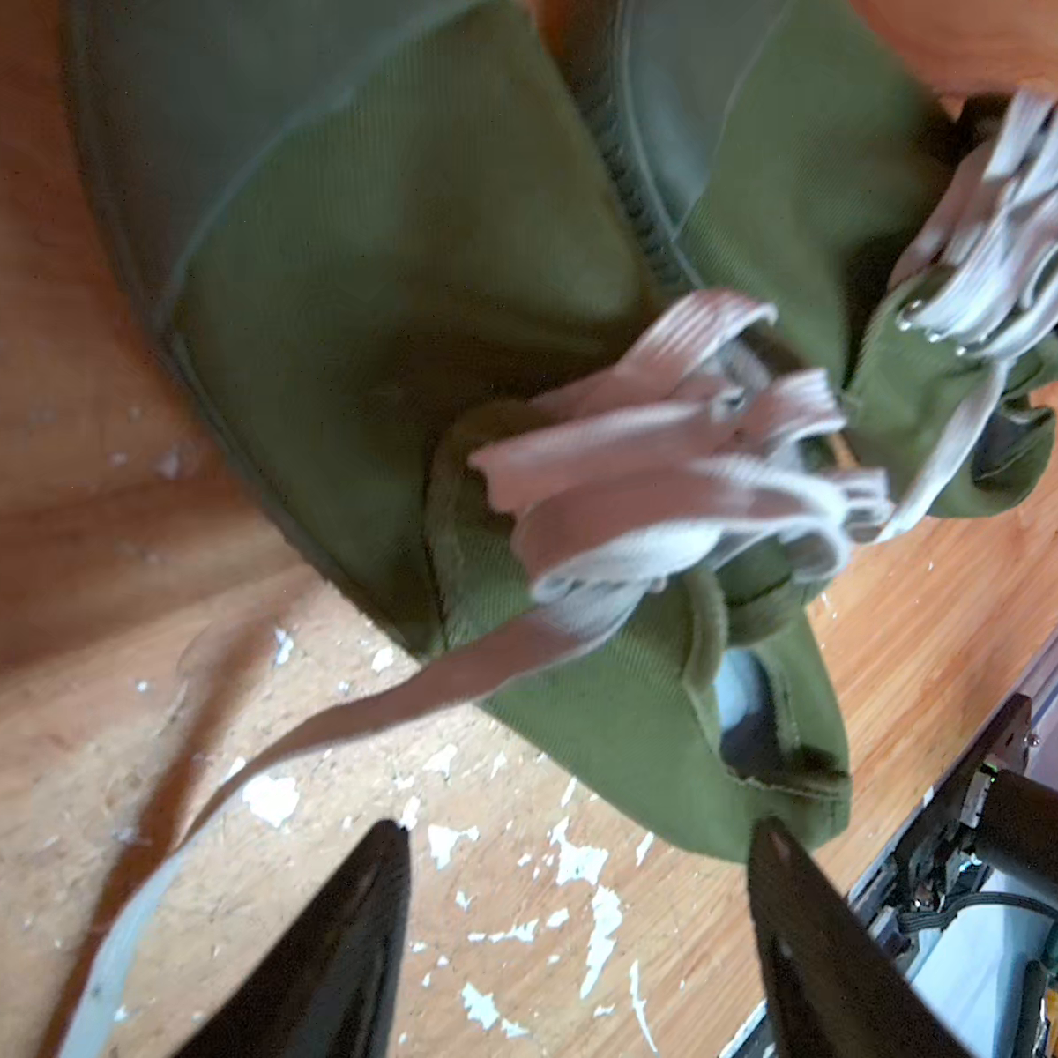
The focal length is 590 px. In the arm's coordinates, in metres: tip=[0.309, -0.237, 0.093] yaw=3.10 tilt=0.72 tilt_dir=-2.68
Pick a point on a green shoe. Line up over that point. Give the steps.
Green shoe: at (786, 156)
Spot straight below the gripper: (397, 683)
Gap right in the image ~ 0.095 m
Gap up in the image ~ 0.129 m
Image right, in the arm's axes = (cos(yaw), sin(yaw)) = (cos(3.10), sin(3.10)) = (-0.999, 0.042)
Image up, in the arm's axes = (-sin(yaw), cos(yaw)) = (-0.042, -0.999)
Move = gap right * image right + gap up * image up = 0.095 * (-0.999, 0.042) + 0.129 * (-0.042, -0.999) = (-0.100, -0.125) m
Goal = tip + move = (0.309, -0.237) + (-0.100, -0.125) = (0.209, -0.362) m
Distance to move = sqrt((-0.100)**2 + (-0.125)**2) = 0.160 m
Already lined up (within 0.02 m)? 0.160 >= 0.02, so no
